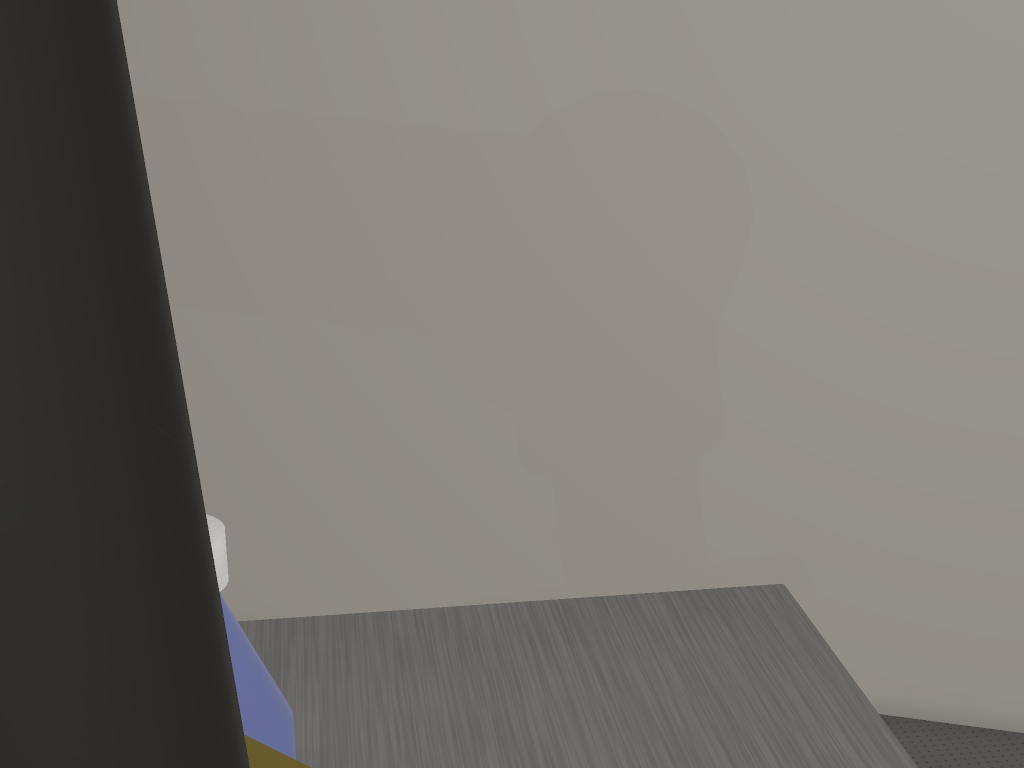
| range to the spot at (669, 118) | 233.4 centimetres. |
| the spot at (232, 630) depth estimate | 37.5 centimetres. |
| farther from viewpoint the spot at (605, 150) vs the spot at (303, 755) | The spot at (605, 150). |
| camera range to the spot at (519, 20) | 236.1 centimetres. |
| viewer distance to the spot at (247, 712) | 37.1 centimetres. |
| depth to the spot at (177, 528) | 26.4 centimetres. |
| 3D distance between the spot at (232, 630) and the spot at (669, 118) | 203.4 centimetres. |
